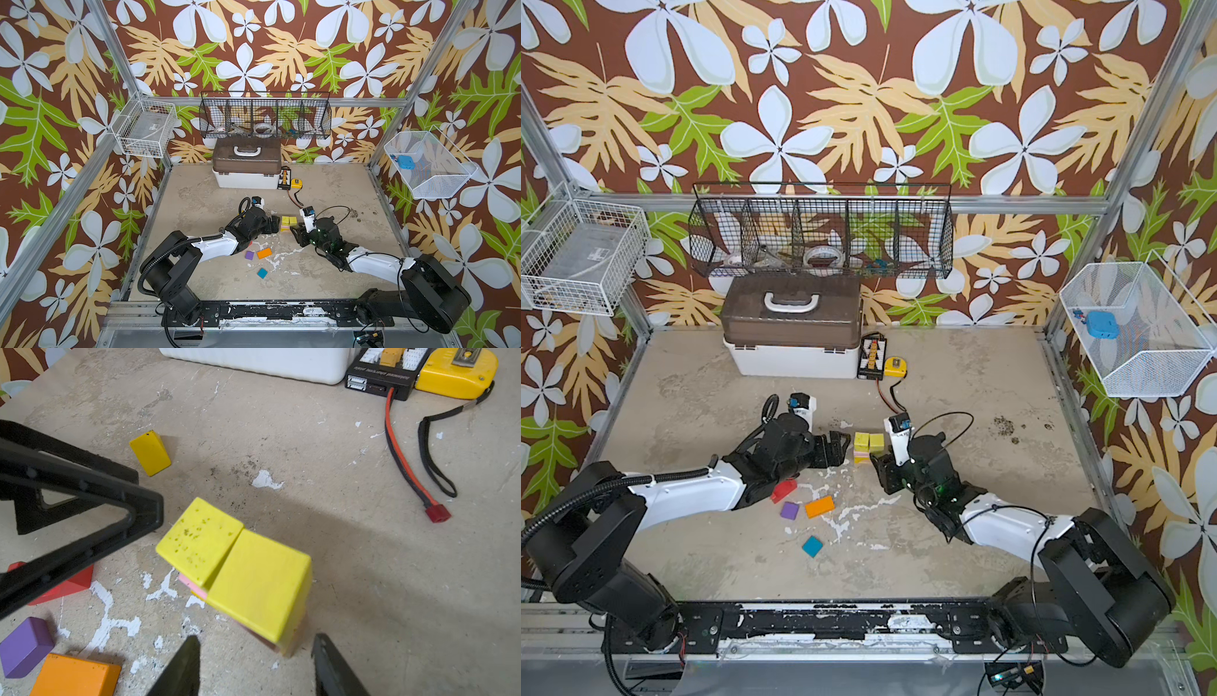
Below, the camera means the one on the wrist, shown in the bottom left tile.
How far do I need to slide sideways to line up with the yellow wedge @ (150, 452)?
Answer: Left 11.4 cm
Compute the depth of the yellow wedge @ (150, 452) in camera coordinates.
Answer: 28.2 cm
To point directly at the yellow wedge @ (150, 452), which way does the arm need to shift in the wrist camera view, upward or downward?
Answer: Up
